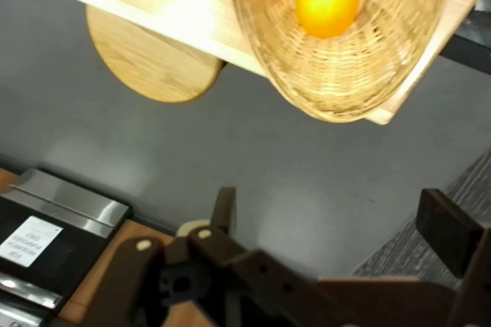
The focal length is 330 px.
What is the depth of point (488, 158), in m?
1.559
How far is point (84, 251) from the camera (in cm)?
202.2
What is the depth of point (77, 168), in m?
2.264
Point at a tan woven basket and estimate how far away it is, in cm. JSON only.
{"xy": [336, 75], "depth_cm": 34.3}
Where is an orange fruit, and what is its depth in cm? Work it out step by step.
Pixel: (326, 16)
Opposite edges: (298, 19), (354, 19)
Size in pixels = 354 - 298 = 56 px
Physical size ~ 5.0 cm
Distance = focal length * physical size / size in pixels = 330 * 5.0 / 56 = 29.5 cm
